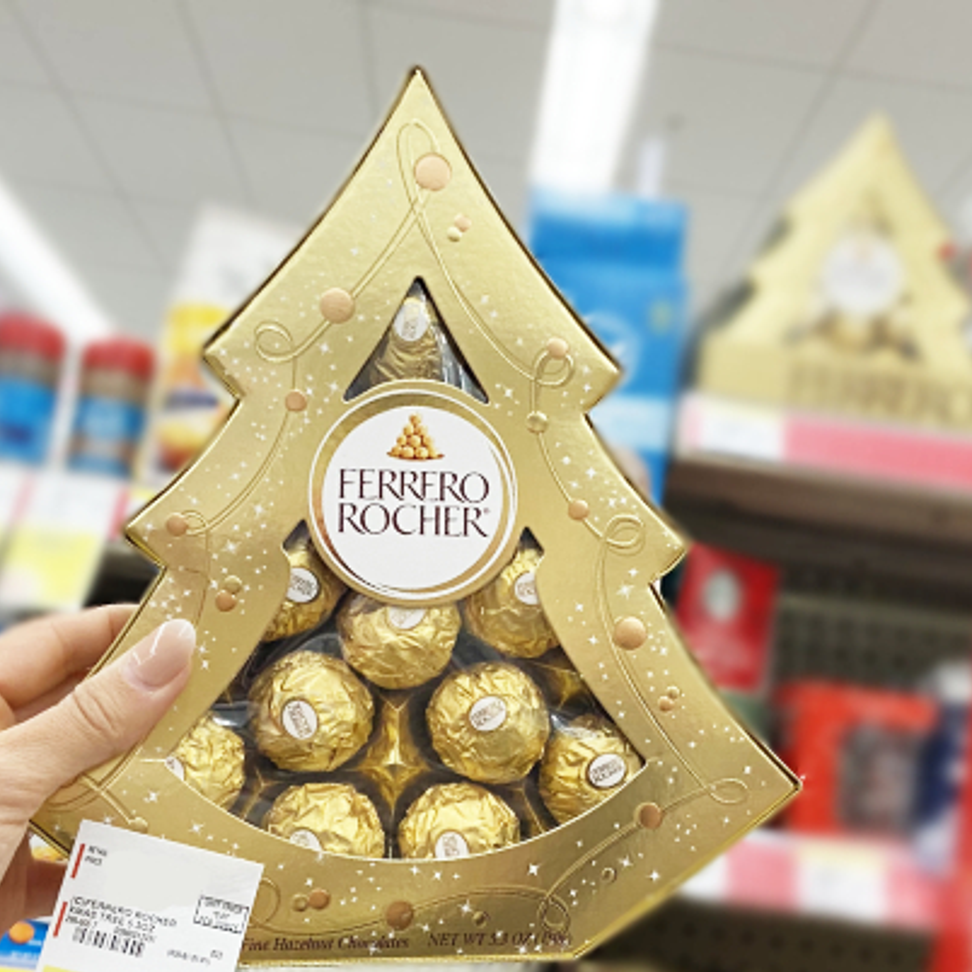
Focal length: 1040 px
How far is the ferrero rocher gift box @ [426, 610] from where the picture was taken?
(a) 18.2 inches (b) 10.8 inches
b
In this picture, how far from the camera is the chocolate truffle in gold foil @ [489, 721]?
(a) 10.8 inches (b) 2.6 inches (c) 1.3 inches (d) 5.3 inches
a
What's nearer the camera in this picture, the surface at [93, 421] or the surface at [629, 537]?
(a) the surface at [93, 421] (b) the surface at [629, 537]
b
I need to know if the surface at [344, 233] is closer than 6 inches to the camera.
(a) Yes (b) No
b
